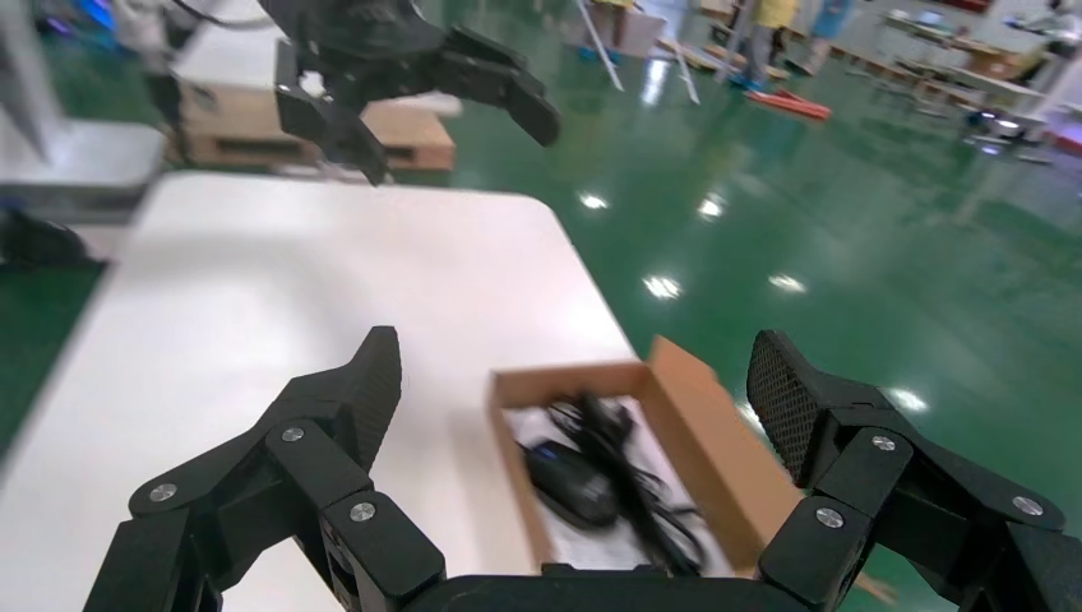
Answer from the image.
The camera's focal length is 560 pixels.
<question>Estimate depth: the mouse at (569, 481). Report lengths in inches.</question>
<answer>19.0in.</answer>
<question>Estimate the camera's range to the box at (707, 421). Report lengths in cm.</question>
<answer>54.0cm.</answer>
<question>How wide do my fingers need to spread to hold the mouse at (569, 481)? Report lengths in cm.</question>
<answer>5.3cm.</answer>
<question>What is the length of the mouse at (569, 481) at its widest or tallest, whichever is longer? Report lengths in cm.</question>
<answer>10.5cm.</answer>
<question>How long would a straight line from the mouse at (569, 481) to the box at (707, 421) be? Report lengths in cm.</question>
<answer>15.3cm.</answer>
